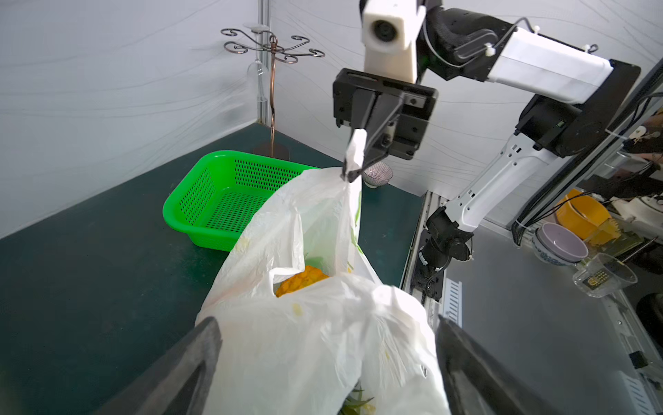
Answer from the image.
Input: Which one is closer to the lens, point (549, 83) or point (452, 294), in this image?
Output: point (549, 83)
Input: camera-to-point (447, 151) minus camera-to-point (97, 293) (centimetres)? No need to be exact.
Output: roughly 32 centimeters
Input: Tell me how far into the scene point (415, 215) sits, measured from the camera. In centimetres, please. No need to be exact.
Output: roughly 72 centimeters
Input: How far away from the viewer does point (519, 81) sit (centimetres)? No need to be exact.
Output: roughly 28 centimeters
